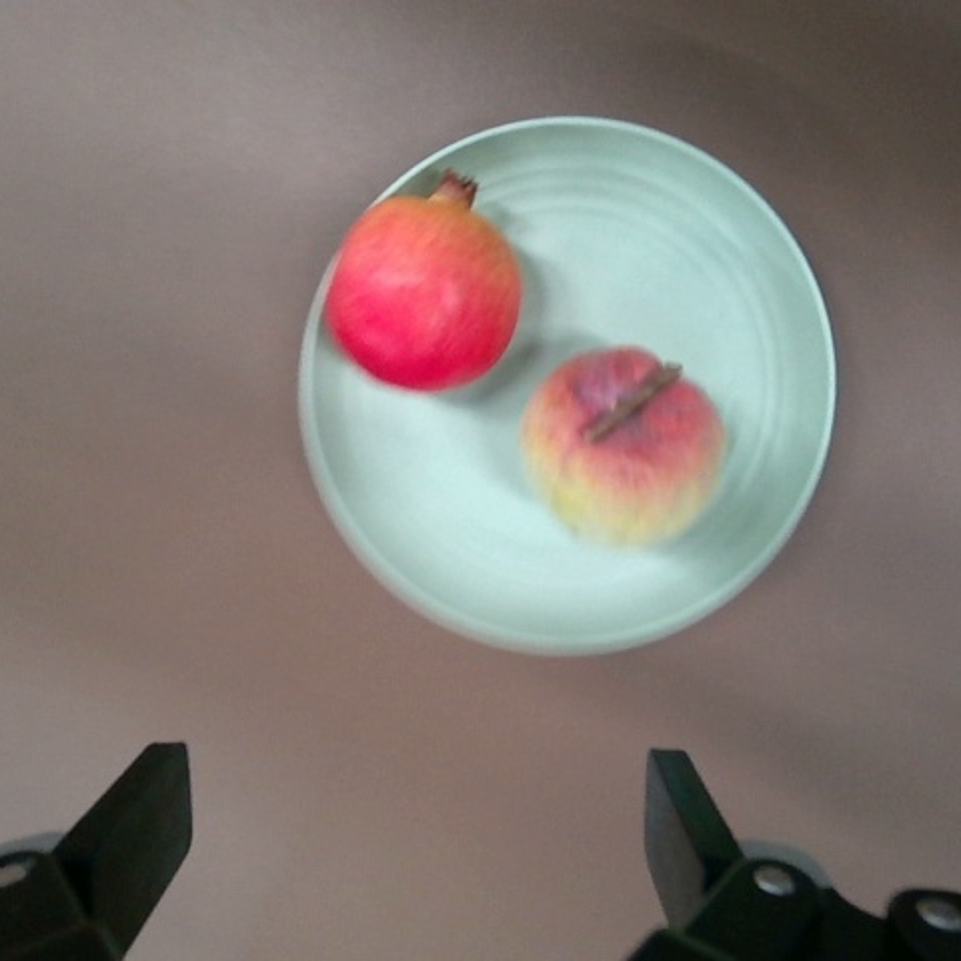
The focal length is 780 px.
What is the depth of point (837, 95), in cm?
31.2
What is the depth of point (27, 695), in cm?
44.5
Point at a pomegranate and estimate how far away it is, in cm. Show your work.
Position in the image: (423, 289)
Opposite edges: (379, 204), (467, 381)
Apparent span = sqrt((467 - 379)^2 + (381 - 204)^2) = 198 px
Physical span ≈ 7.7 cm
Depth = focal length * physical span / apparent span = 780 * 7.7 / 198 = 30.3 cm
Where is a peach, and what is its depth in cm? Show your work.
Position in the image: (619, 435)
Opposite edges: (551, 373), (695, 518)
Apparent span = sqrt((695 - 551)^2 + (518 - 373)^2) = 204 px
Physical span ≈ 8.2 cm
Depth = focal length * physical span / apparent span = 780 * 8.2 / 204 = 31.4 cm
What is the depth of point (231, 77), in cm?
35.3
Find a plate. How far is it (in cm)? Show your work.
Position in the image: (645, 245)
Opposite edges: (299, 385), (833, 385)
Apparent span = 833 - 299 = 534 px
Physical span ≈ 23.4 cm
Depth = focal length * physical span / apparent span = 780 * 23.4 / 534 = 34.2 cm
